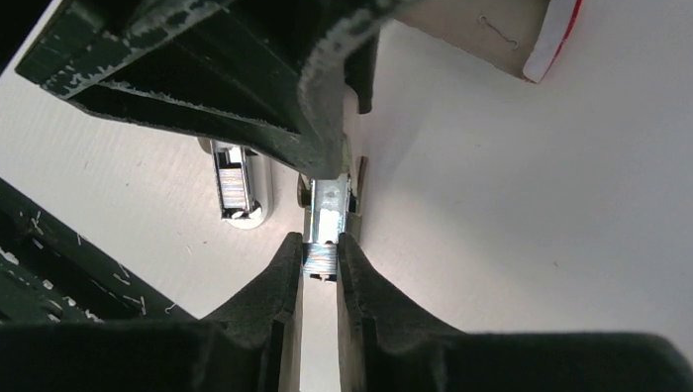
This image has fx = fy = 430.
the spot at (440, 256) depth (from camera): 21 cm
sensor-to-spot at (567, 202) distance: 19 cm
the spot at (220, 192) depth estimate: 20 cm
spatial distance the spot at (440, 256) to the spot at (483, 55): 9 cm
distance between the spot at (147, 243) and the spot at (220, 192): 7 cm
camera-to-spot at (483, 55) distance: 18 cm
